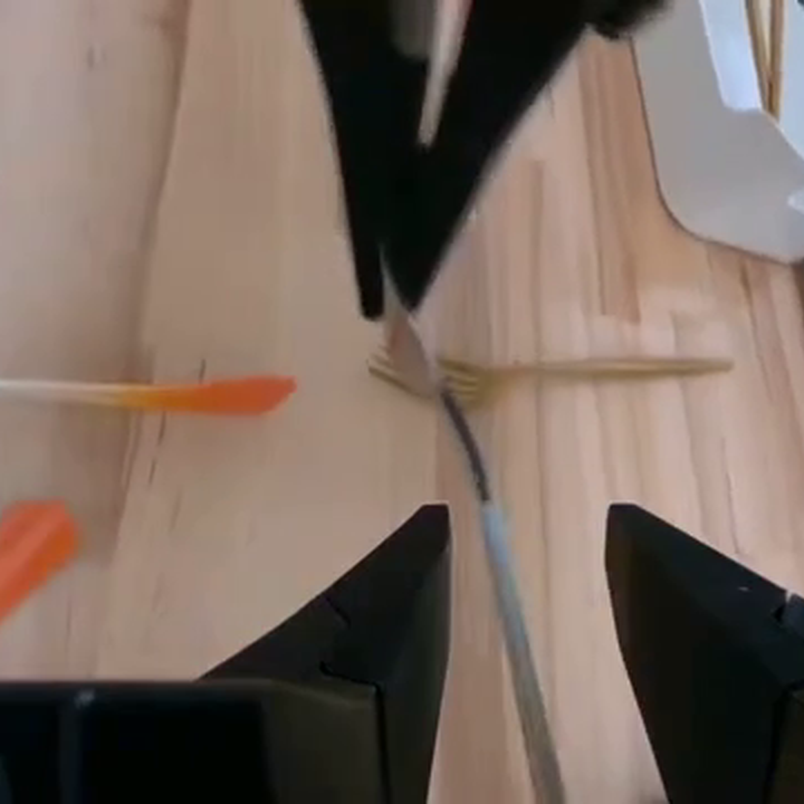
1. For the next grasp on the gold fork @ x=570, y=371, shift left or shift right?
right
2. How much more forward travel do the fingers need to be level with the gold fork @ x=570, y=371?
22.4 centimetres
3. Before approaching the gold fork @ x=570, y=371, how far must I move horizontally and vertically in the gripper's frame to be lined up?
3.5 centimetres to the right / 4.7 centimetres down
